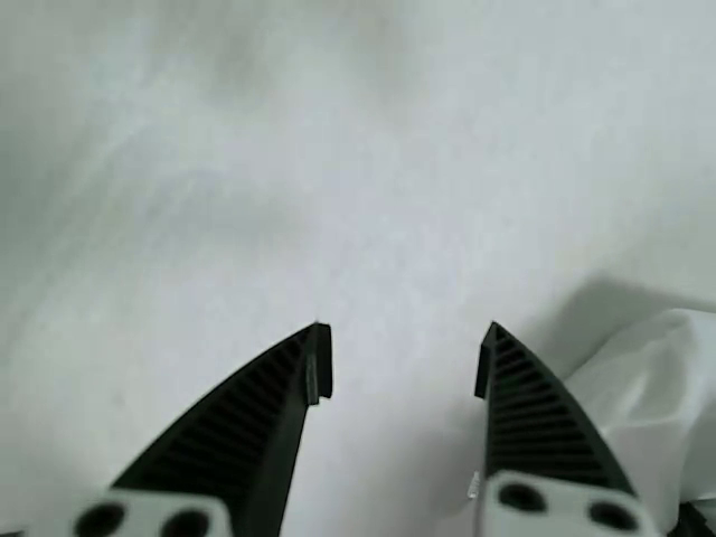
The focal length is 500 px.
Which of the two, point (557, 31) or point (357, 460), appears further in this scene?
point (357, 460)

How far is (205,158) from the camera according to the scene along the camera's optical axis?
0.558 ft

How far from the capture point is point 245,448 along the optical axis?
0.297 feet

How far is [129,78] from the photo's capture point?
0.159 metres

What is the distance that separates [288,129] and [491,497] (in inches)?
5.09

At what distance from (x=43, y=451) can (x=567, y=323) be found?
0.232 metres

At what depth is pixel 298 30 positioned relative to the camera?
0.154 metres

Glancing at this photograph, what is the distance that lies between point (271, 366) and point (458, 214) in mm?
97

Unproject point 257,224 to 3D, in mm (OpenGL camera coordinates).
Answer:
(-36, 16, -180)

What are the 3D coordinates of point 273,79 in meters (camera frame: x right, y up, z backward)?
(-0.027, 0.059, -0.160)

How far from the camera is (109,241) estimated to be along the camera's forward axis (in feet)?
0.598

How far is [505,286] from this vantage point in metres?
0.193

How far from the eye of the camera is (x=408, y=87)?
162 mm

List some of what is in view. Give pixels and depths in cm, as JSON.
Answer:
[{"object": "white shirt", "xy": [649, 382], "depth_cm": 20.3}]

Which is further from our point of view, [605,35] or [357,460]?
[357,460]

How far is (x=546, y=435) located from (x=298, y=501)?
0.602ft

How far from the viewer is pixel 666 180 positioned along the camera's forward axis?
6.95 inches

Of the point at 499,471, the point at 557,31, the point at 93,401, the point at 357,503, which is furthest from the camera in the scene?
the point at 357,503
